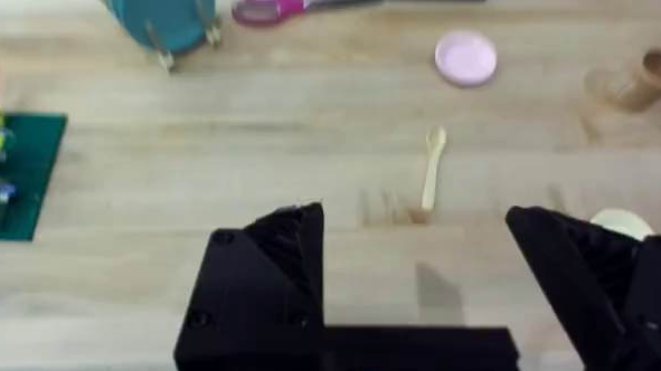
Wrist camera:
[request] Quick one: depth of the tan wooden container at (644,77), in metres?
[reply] 0.472 m
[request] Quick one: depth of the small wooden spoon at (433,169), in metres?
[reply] 0.482 m
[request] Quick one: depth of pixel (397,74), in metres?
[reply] 0.530 m
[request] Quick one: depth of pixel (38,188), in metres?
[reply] 0.460 m
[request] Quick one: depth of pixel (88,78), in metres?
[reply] 0.517 m
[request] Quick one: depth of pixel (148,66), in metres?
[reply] 0.526 m
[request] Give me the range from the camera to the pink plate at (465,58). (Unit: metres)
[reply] 0.535 m
